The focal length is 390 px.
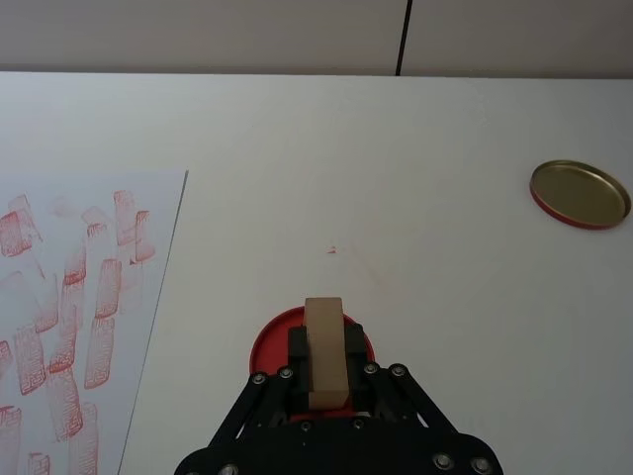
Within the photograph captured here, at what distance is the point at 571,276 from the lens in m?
0.25

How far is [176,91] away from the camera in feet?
1.17

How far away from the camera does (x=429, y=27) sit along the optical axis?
0.35m

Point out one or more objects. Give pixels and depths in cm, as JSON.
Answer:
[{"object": "light-tan wooden stamp", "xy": [325, 350], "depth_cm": 16.3}]

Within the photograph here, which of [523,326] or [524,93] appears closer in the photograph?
[523,326]

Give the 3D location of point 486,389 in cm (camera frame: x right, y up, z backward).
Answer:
(9.0, -8.0, -20.4)

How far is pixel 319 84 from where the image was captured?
0.37 meters

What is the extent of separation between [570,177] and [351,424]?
10.95 inches

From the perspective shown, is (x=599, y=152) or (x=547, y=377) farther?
(x=599, y=152)

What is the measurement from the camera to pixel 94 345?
8.51 inches

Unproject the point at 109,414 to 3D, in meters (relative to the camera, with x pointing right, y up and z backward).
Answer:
(-0.103, -0.089, -0.194)

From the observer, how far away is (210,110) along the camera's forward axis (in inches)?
13.46

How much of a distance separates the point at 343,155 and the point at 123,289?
0.611ft

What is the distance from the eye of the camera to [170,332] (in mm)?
222

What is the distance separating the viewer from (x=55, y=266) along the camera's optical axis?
0.25 m

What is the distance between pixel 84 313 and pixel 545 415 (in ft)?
0.85

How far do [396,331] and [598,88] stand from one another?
1.085ft

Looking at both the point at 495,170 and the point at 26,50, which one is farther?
the point at 26,50
